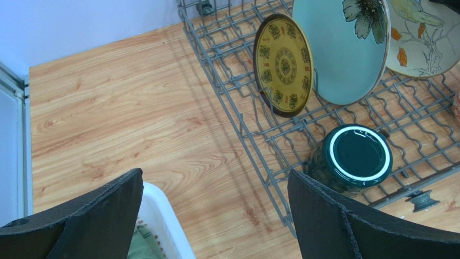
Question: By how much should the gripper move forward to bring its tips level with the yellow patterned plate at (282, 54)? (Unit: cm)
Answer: 27.7 centimeters forward.

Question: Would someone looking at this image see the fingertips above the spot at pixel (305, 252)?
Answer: Yes.

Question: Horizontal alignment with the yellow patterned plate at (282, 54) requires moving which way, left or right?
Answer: Confirmed: right.

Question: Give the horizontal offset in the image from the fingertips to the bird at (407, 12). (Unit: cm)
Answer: 27.0 centimeters to the right to line up with the bird at (407, 12).

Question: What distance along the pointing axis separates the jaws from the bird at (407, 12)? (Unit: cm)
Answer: Something like 29.8 centimeters.

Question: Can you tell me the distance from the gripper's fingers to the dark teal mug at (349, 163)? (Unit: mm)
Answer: About 223 millimeters.

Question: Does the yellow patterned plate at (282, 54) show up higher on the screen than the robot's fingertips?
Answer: Yes.

